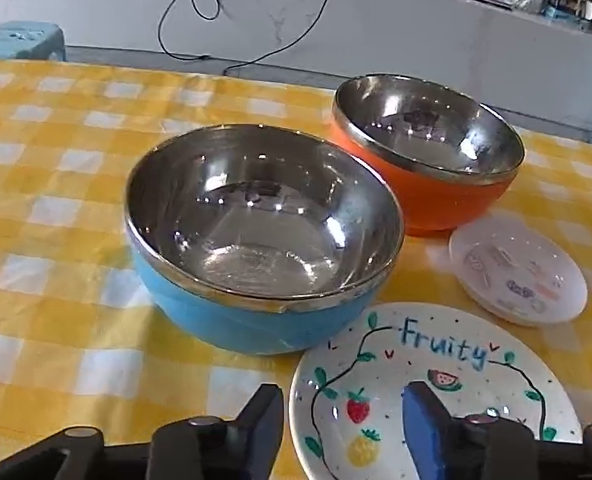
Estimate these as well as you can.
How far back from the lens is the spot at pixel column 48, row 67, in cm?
48.9

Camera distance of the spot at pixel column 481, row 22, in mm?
1483

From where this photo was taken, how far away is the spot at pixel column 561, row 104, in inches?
64.6

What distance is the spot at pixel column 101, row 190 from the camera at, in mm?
361

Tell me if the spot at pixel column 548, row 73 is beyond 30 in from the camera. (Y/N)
Y

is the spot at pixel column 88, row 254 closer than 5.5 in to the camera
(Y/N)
N

